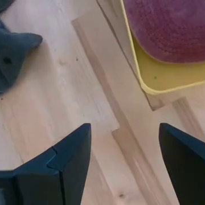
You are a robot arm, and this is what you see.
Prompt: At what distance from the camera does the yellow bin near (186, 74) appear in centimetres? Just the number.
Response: 22.8

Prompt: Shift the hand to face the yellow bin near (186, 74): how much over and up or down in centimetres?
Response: right 8.3, up 0.9

